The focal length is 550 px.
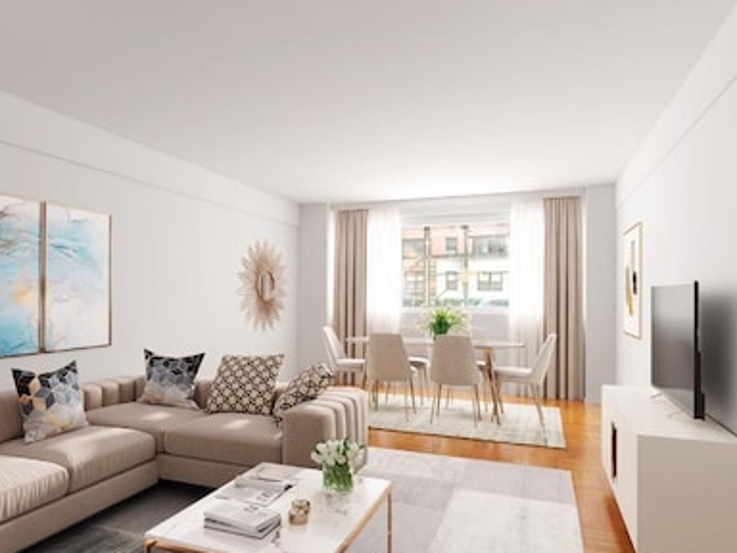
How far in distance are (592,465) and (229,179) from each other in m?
4.37

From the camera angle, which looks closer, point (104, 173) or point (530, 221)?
point (104, 173)

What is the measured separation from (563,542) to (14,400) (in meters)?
3.11

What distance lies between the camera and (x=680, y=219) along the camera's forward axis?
11.7 feet

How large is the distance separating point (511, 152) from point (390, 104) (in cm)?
176

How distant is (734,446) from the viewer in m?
2.40

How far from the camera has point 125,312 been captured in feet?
14.3

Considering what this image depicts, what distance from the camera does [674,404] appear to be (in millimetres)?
3120

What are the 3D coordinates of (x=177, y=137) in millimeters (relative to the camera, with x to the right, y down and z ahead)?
(-1585, -1138, 4403)

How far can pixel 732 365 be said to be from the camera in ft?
8.57

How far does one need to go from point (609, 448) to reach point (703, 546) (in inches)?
37.9

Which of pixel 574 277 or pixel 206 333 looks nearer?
pixel 206 333

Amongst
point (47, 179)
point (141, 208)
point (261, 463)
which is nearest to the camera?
point (261, 463)

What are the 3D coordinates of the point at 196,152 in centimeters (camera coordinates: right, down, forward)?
(-158, -112, 488)

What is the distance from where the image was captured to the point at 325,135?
14.7ft

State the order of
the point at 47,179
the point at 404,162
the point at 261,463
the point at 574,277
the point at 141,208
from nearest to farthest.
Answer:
the point at 261,463, the point at 47,179, the point at 141,208, the point at 404,162, the point at 574,277

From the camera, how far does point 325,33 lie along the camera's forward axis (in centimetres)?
277

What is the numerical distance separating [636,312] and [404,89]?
2905 millimetres

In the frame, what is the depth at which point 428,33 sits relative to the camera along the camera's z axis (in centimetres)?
282

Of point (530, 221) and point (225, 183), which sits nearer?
point (225, 183)

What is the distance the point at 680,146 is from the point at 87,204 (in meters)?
4.06

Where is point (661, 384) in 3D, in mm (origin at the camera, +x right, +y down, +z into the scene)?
(1566, 597, 3155)

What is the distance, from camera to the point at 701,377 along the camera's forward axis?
3.00 m
